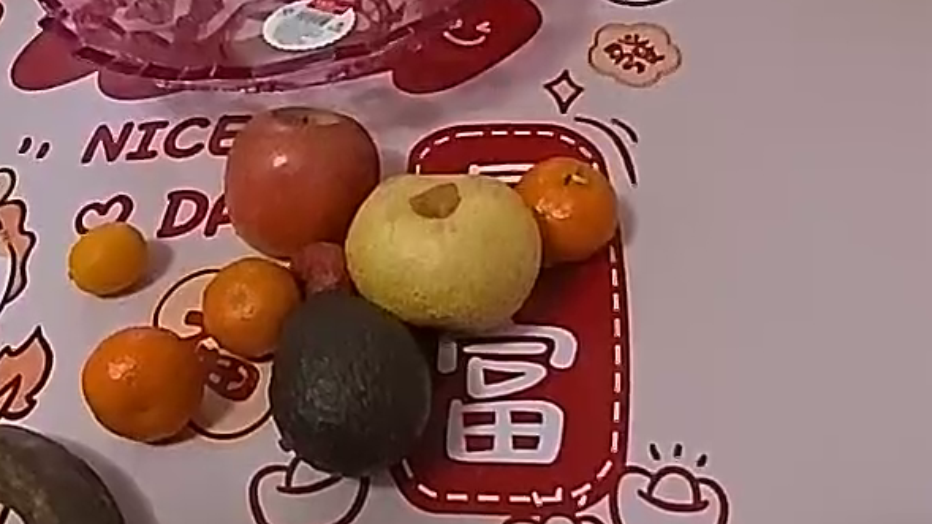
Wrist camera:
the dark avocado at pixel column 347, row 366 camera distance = 32.2 centimeters
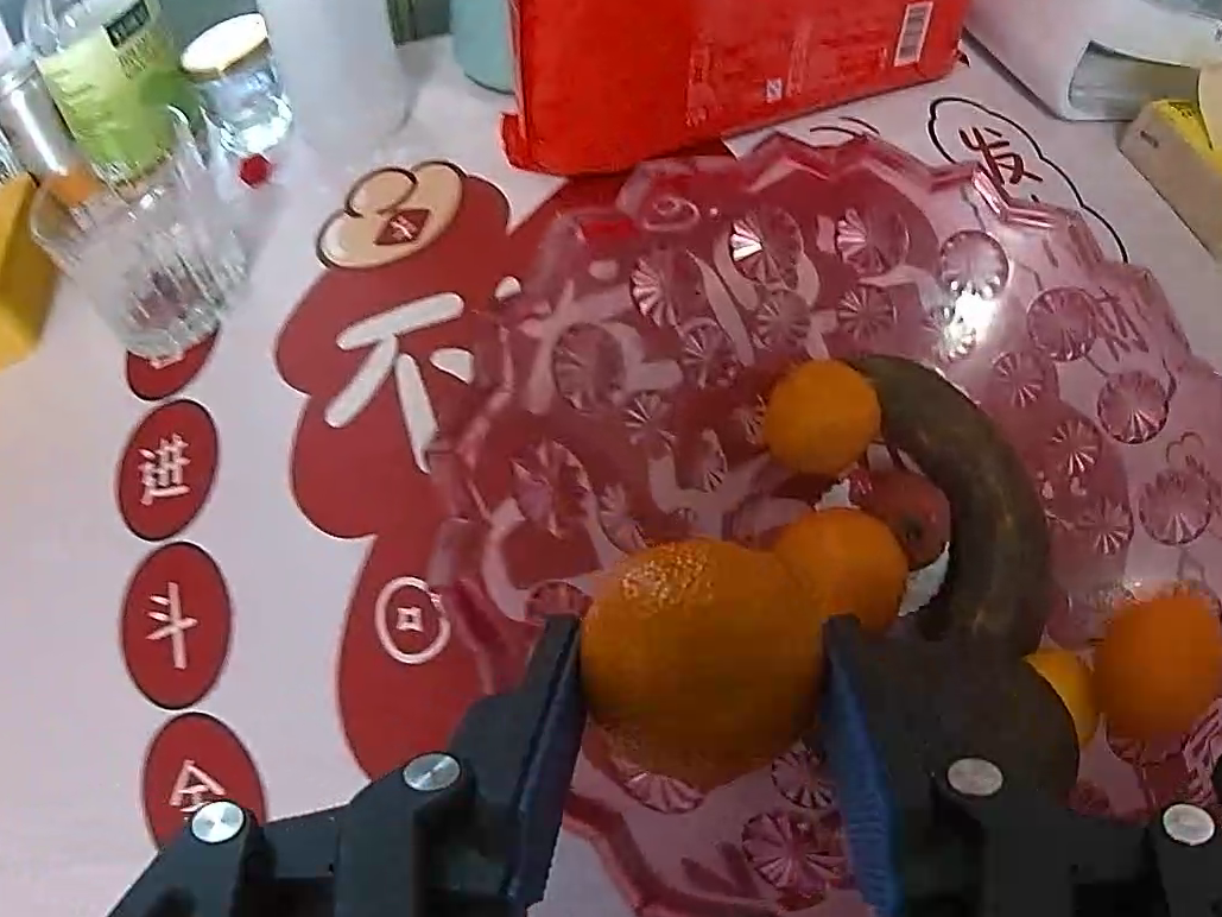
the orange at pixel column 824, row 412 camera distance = 23.4 centimeters
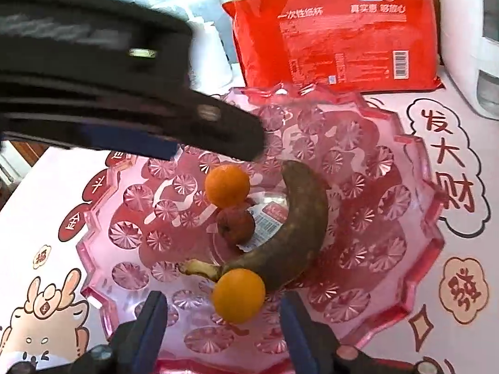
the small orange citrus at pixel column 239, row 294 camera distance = 16.5 centimeters
